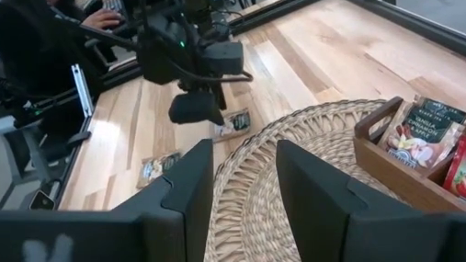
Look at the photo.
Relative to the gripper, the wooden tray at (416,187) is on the right.
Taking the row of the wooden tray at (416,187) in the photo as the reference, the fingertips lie above it.
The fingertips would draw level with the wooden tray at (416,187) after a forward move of 0.142 metres.
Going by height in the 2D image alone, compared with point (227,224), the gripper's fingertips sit higher.
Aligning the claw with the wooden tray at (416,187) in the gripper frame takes 0.183 metres to the right and 0.126 metres down.
